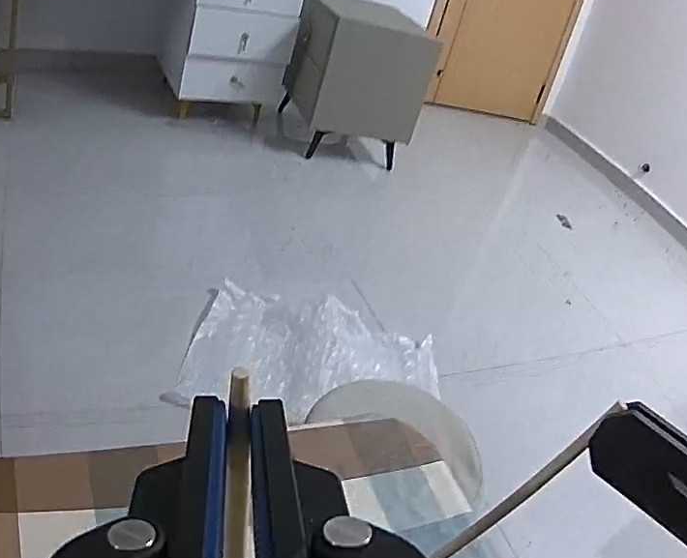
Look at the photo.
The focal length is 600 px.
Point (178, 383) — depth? approximately 3.3 ft
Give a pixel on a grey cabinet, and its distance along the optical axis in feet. (362, 69), 5.6 ft
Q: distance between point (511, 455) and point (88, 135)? approximately 4.6 ft
